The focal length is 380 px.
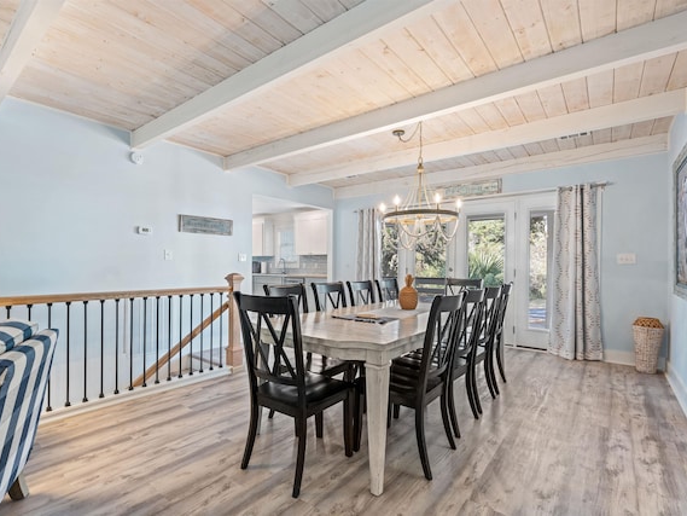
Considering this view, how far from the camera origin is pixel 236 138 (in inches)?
171

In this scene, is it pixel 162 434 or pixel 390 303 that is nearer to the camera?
pixel 162 434

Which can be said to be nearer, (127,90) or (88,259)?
(127,90)

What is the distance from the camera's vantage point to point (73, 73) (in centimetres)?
282

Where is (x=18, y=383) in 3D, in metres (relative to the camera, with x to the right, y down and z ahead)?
(-1.16, 0.45, 1.32)

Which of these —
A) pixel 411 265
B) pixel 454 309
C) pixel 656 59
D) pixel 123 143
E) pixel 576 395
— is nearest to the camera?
pixel 454 309

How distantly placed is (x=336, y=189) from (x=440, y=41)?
14.9 ft

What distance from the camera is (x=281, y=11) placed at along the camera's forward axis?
7.04ft

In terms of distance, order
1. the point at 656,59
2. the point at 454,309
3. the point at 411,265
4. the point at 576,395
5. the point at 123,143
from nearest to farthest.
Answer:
the point at 454,309, the point at 656,59, the point at 576,395, the point at 123,143, the point at 411,265

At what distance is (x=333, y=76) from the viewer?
114 inches

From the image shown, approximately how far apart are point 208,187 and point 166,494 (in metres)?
3.78

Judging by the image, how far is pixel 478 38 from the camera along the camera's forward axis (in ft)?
7.88

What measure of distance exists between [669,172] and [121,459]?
18.5 feet

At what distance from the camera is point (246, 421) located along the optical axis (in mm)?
2735

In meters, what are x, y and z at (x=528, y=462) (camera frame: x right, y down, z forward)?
(1.07, 1.18, 2.25)

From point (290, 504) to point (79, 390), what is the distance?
3204mm

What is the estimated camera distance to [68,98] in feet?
10.7

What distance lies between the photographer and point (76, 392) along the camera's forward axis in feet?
12.5

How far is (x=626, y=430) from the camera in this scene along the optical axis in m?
2.71

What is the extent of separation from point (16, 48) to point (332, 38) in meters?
1.89

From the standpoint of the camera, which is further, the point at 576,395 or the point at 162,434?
the point at 576,395

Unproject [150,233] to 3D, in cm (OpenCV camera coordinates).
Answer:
(-222, -28, 429)

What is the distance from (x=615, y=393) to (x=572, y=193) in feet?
7.90
